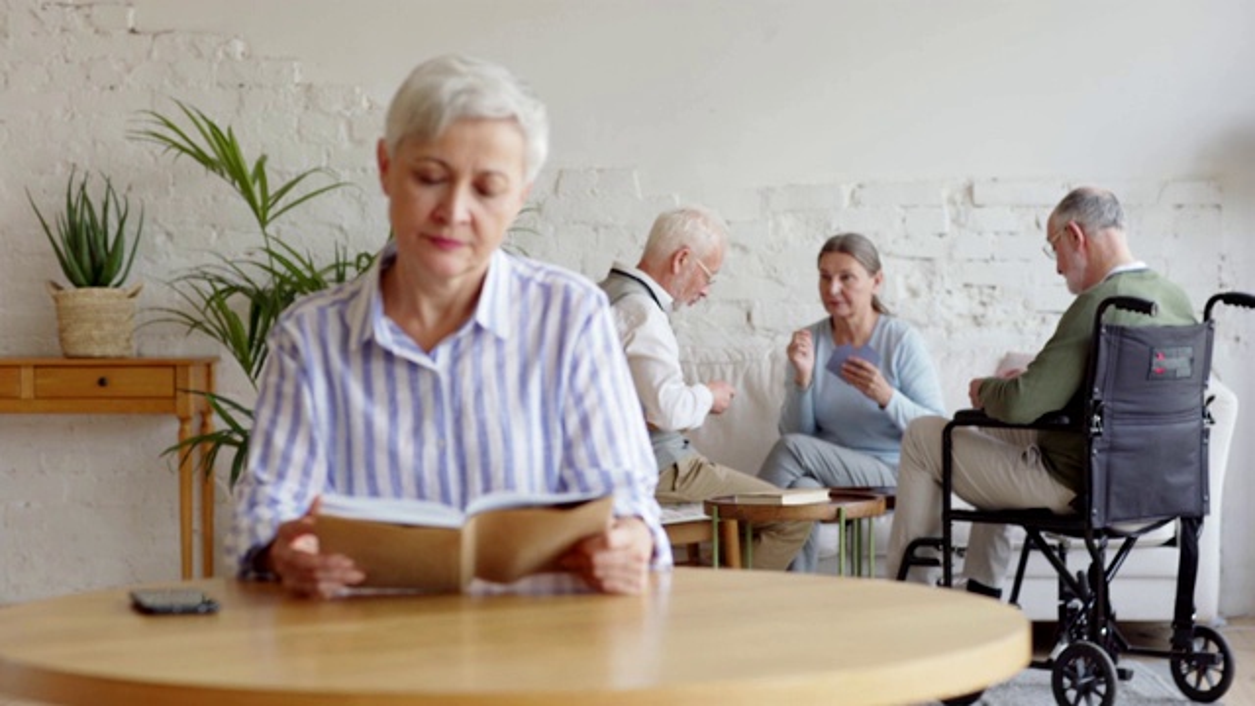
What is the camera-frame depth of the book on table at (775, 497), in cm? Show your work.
Opposite edges: (733, 499), (830, 496)
Real size across the view ≈ 22.9 cm
Size in the image = √((830 − 733)² + (499 − 496)²) = 97 px
Focal length ≈ 1890 px
Distance = focal length × real size / size in the image = 1890 × 22.9 / 97 = 446.2 cm
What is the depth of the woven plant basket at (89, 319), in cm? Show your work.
Opposite edges: (48, 287), (142, 287)
Real size across the view ≈ 29.6 cm
Size in the image = 142 − 48 = 94 px
Distance = focal length × real size / size in the image = 1890 × 29.6 / 94 = 595.1 cm
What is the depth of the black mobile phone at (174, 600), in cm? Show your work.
Opposite edges: (129, 602), (217, 601)
Real size across the view ≈ 8.1 cm
Size in the image = √((217 − 129)² + (602 − 601)²) = 88 px
Distance = focal length × real size / size in the image = 1890 × 8.1 / 88 = 174.0 cm
